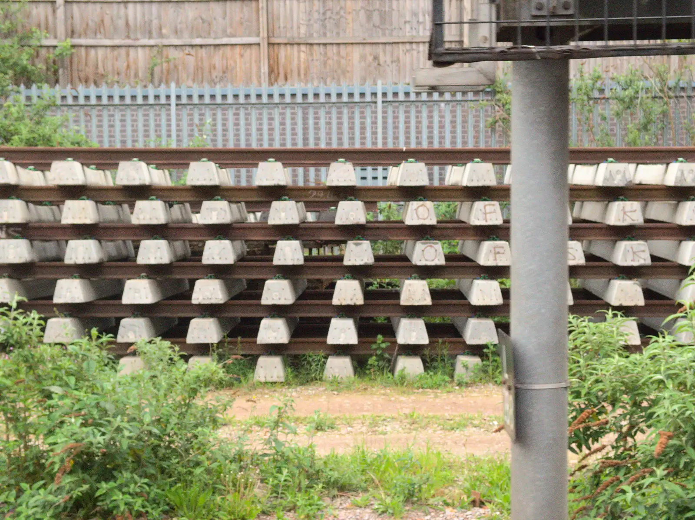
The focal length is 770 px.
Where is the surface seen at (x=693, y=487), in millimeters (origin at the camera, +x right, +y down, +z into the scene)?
(1414, 928, 3154)

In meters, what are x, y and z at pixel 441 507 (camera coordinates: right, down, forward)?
(0.53, 1.39, 4.35)

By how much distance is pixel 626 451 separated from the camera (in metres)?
3.69

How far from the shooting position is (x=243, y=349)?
7902 millimetres

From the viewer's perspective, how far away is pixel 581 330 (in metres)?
4.15

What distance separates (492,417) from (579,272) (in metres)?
2.07

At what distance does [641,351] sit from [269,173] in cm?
412

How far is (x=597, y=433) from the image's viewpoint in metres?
3.78

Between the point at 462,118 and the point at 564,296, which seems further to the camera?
the point at 462,118

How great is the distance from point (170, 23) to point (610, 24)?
16.1 metres

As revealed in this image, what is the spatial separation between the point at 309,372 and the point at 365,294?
1.70m

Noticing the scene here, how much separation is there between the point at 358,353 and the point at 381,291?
1.71 m

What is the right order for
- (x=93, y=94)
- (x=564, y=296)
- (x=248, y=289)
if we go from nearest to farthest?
(x=564, y=296) < (x=248, y=289) < (x=93, y=94)

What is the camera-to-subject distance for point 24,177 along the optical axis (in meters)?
7.91

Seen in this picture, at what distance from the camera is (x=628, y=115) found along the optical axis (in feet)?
46.5

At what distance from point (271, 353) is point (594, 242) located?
3.80 m

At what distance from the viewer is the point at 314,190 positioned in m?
7.84

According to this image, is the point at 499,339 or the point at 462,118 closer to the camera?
the point at 499,339

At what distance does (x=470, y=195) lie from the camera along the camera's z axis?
7855 millimetres

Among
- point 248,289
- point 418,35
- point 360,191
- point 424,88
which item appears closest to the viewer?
point 424,88

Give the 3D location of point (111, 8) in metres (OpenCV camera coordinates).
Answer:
(-5.35, -5.71, 17.53)

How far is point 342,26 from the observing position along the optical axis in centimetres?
1761

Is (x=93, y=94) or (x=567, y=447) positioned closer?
(x=567, y=447)
